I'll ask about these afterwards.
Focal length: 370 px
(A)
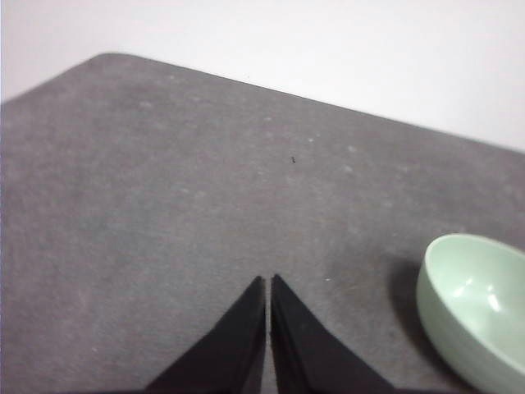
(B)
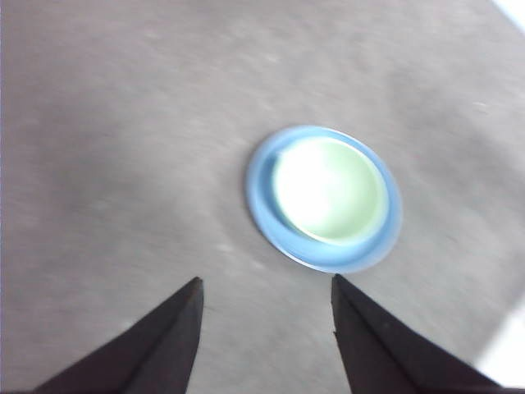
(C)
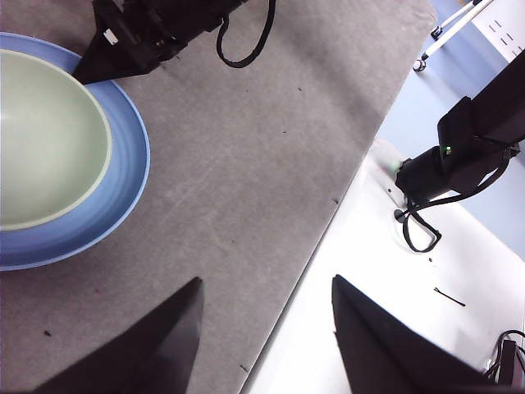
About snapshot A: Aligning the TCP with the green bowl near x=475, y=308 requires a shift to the right.
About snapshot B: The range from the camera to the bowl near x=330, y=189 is 0.501 m.
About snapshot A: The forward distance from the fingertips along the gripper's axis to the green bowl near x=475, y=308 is 0.152 m.
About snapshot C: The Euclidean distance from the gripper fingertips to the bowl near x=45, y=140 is 0.291 m.
